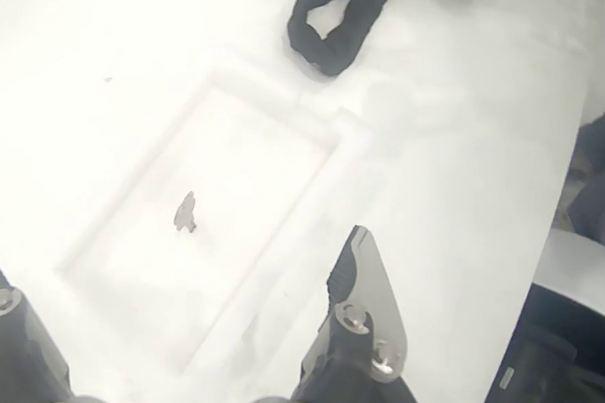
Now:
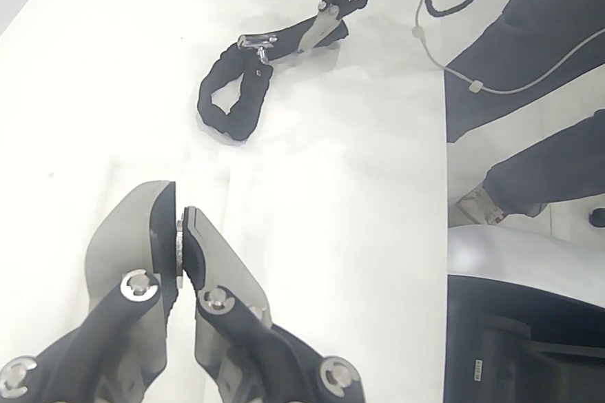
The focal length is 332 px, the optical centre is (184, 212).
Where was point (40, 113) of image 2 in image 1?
[106, 4]
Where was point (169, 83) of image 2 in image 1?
out of view
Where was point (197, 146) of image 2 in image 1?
[277, 72]
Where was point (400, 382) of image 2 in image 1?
[439, 383]
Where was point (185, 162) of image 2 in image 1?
[258, 90]
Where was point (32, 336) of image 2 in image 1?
[66, 244]
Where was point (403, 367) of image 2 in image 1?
[448, 369]
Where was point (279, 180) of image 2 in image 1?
[365, 132]
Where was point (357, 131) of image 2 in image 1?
[478, 91]
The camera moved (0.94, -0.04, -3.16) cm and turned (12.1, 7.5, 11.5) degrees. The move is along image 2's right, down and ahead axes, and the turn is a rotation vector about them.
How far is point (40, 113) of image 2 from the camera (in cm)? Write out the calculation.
Match in image 1: (106, 4)
Lens distortion: small
With the camera's turn undone = (106, 4) rotated by (-12.1, -7.5, -11.5) degrees = (37, 106)
Disparity in y = 106 - 113 = -7 px, too small to triangulate
Estimated depth ~ 41.2 cm
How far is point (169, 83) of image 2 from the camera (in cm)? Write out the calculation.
Match in image 1: out of view, so can't triangulate
Estimated depth ~ 41.9 cm
